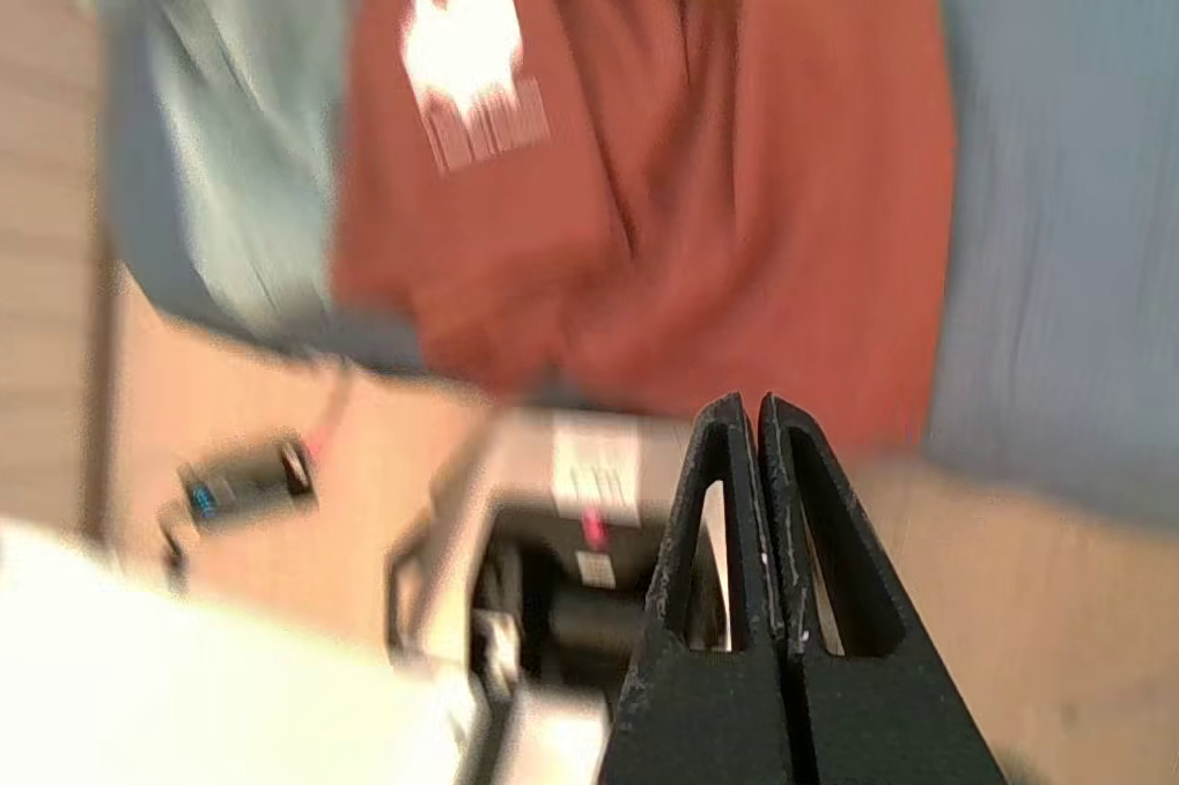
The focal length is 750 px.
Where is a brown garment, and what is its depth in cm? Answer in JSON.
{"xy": [686, 252], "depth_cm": 44.2}
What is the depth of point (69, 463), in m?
1.276
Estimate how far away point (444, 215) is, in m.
0.451
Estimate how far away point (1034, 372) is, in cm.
41.1
